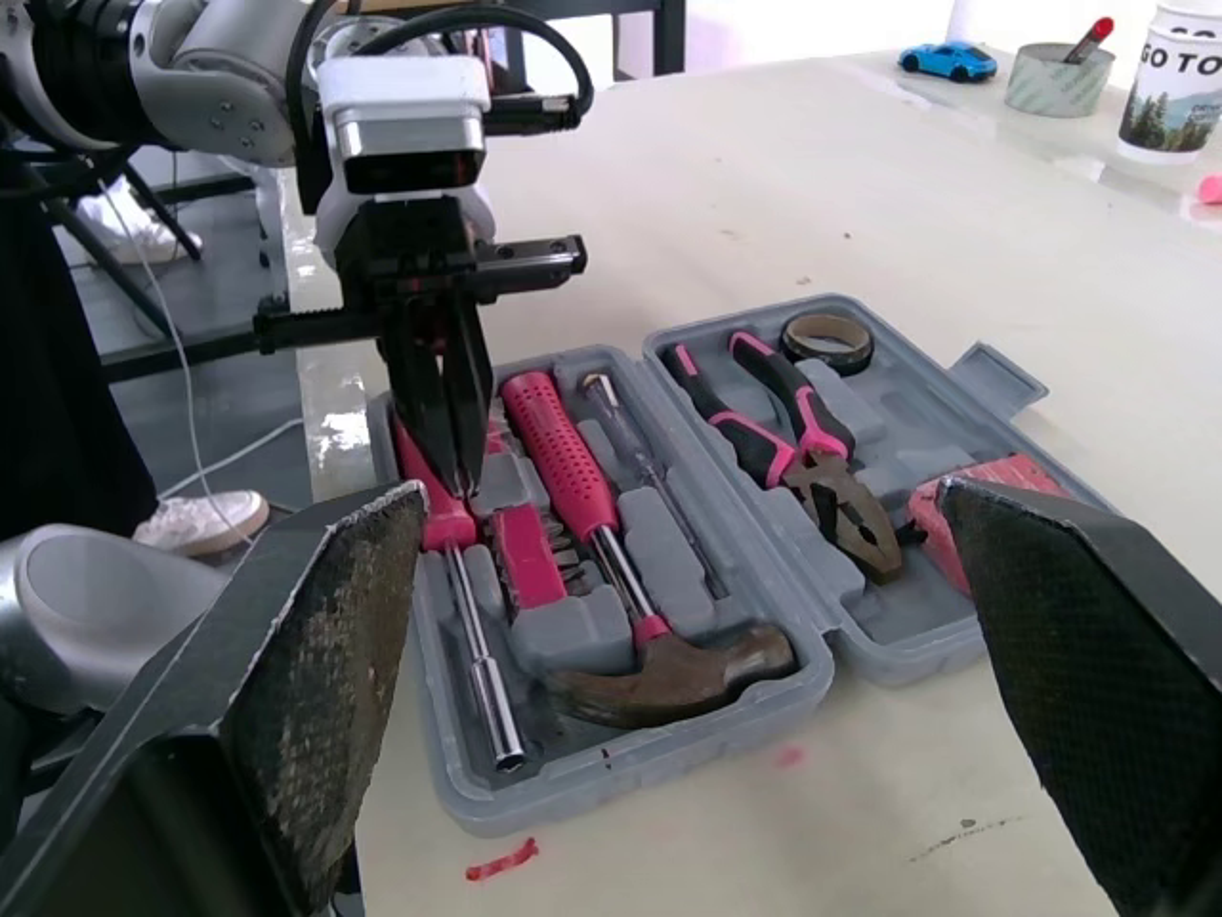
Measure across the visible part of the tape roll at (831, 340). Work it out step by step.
Real span ~ 4.2 cm
Edge pixels: (786, 324), (871, 354)
Apparent span = sqrt((871 - 786)**2 + (354 - 324)**2) = 90 px
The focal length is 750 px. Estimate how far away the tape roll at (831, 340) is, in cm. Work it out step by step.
Distance from the camera = focal length * real span / apparent span = 750 * 4.2 / 90 = 35.0 cm
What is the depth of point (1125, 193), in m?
0.541
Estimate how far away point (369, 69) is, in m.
0.208
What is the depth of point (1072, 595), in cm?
7.3
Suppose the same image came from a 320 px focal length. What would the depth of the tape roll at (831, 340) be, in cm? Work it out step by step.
Distance from the camera = focal length * real span / apparent span = 320 * 4.2 / 90 = 14.9 cm
